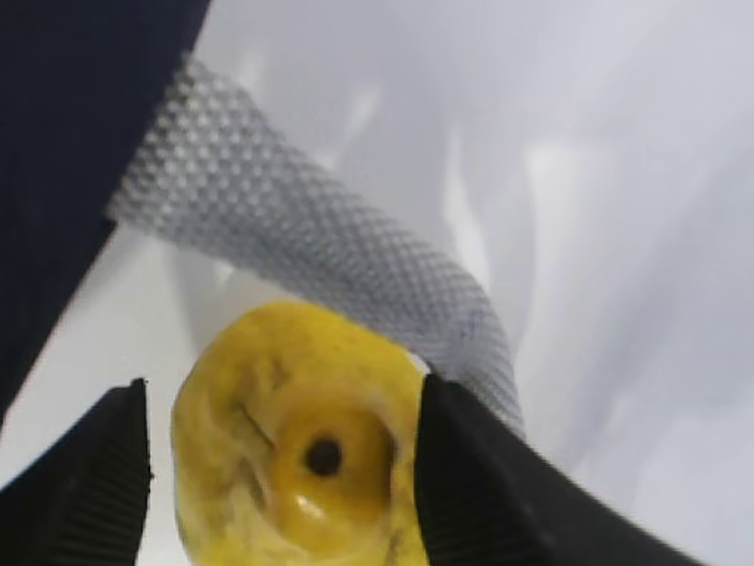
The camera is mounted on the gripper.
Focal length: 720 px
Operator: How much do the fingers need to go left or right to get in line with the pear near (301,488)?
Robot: Right by 0.4 cm
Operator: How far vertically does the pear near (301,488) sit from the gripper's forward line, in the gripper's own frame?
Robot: Down by 0.9 cm
